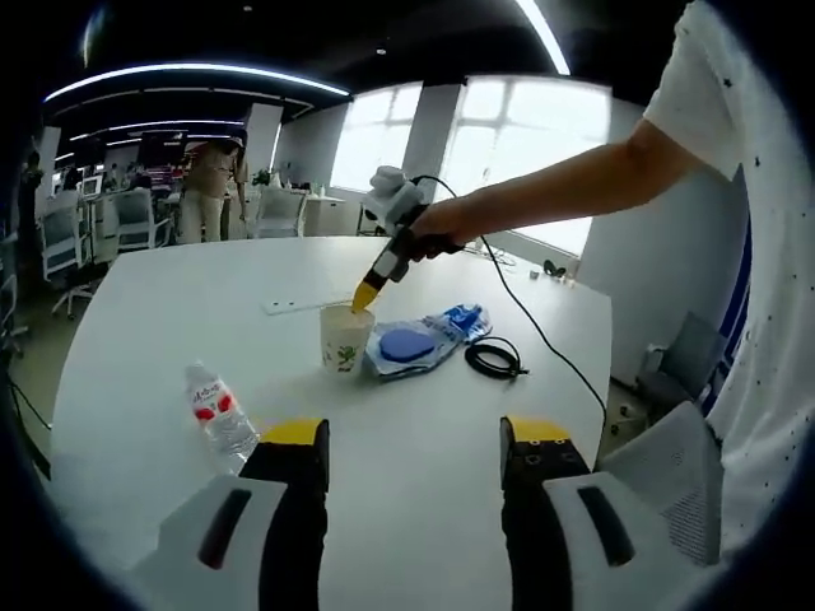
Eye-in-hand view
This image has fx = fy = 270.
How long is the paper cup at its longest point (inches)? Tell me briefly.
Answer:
3.4 inches, roughly.
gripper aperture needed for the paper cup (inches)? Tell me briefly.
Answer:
Roughly 2.2 inches.
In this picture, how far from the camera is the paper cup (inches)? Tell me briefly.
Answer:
Maybe 12.0 inches.
